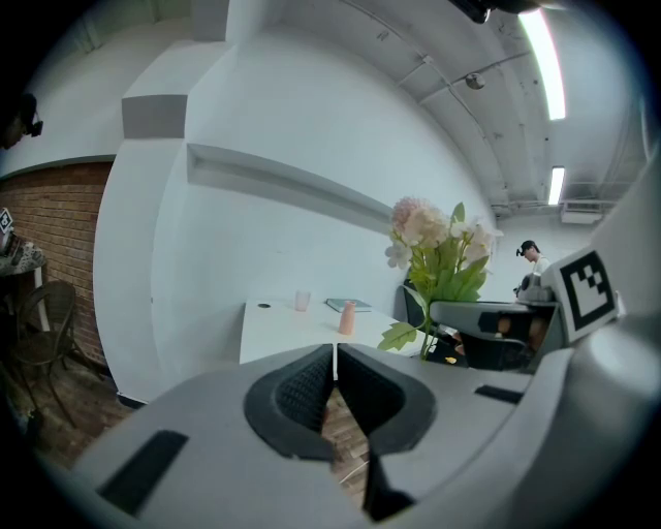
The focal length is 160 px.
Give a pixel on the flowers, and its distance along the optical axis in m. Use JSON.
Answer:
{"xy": [439, 232], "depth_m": 0.134}

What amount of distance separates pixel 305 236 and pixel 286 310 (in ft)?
1.405

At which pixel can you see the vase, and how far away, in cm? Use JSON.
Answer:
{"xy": [346, 318], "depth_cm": 58.0}

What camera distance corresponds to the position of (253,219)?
753 mm

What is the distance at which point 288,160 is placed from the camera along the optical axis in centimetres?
65.4

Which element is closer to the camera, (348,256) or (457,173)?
(348,256)

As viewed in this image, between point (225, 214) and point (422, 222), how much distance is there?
865 mm

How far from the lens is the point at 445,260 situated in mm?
151

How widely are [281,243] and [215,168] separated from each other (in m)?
0.548

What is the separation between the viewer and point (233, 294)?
2.426 feet

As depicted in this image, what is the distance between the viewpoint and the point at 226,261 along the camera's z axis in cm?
71.1

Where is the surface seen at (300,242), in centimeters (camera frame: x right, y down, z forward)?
(-18.3, -13.2, 87.9)

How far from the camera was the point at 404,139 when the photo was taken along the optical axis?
3.316 ft

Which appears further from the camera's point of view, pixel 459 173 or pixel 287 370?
pixel 459 173

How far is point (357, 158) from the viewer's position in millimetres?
824

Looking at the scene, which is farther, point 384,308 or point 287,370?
point 384,308

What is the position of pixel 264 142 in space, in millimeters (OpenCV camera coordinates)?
(-316, -582, 589)

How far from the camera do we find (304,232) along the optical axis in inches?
34.84

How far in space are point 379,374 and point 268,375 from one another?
2.13 inches
